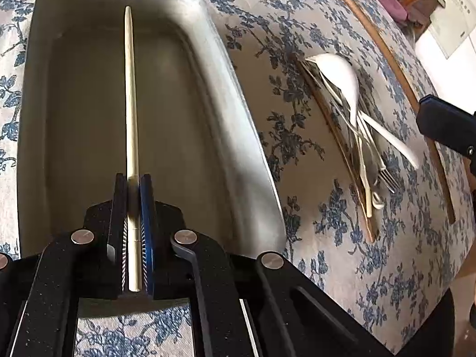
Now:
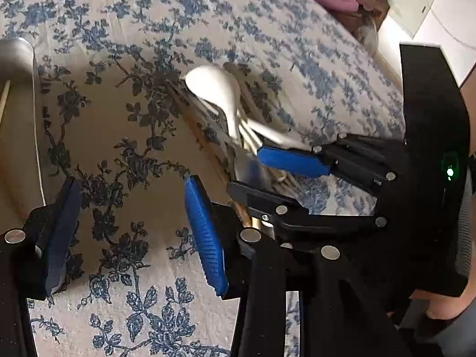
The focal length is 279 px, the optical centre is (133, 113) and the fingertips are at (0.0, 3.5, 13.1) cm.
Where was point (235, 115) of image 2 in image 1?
[357, 105]
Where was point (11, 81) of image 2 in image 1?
[137, 31]
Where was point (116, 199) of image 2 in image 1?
[274, 172]
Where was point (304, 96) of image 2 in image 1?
[388, 97]
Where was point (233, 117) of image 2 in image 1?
[355, 107]
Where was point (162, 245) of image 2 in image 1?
[310, 219]
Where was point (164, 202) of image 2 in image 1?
[310, 179]
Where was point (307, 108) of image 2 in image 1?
[390, 110]
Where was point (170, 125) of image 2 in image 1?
[306, 104]
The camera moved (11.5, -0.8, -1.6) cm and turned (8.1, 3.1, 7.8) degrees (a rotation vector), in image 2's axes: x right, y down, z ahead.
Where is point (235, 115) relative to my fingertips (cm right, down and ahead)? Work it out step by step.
In image 1: (357, 105)
Lens distortion: too large to triangulate
Depth ≈ 23.6 cm
Right of the camera ≈ 9.0 cm
Down from the camera ≈ 0.2 cm
From the fingertips = (right, down, depth) - fingertips = (9.0, 0.2, 23.6) - (0.0, 3.5, 13.1) = (9.0, -3.3, 10.5) cm
Would the fingertips close on that exact spot? no
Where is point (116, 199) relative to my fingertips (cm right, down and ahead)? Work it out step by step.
In image 1: (274, 172)
Lens distortion: too large to triangulate
Depth ≈ 20.1 cm
Right of the camera ≈ -1.3 cm
Down from the camera ≈ 6.4 cm
From the fingertips = (right, down, depth) - fingertips = (-1.3, 6.4, 20.1) - (0.0, 3.5, 13.1) = (-1.3, 2.9, 7.0) cm
Would the fingertips close on that exact spot? no
